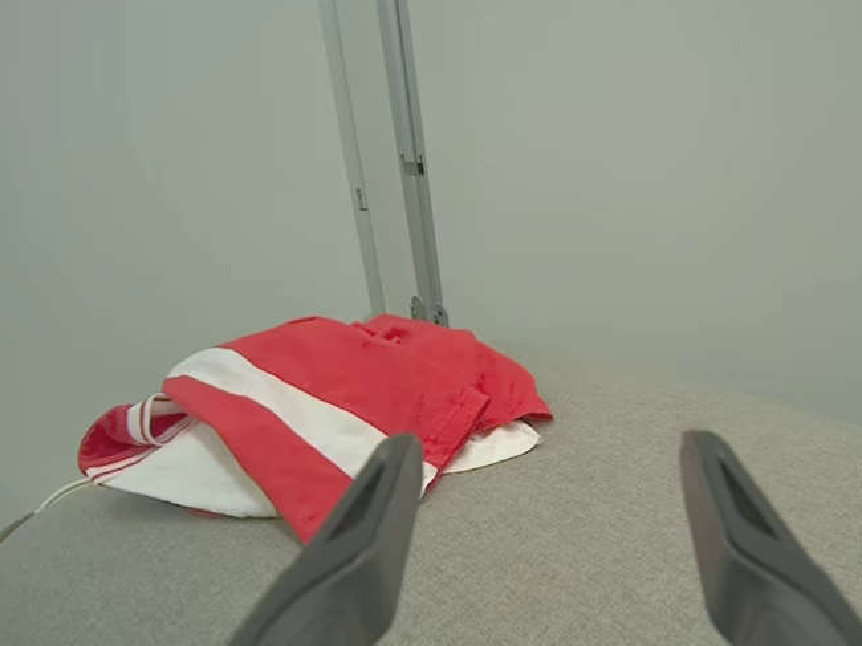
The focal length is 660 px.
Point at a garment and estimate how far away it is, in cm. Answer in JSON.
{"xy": [247, 443], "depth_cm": 38.8}
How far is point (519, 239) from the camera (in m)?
1.053
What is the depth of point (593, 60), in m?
0.849
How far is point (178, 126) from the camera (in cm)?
89.3
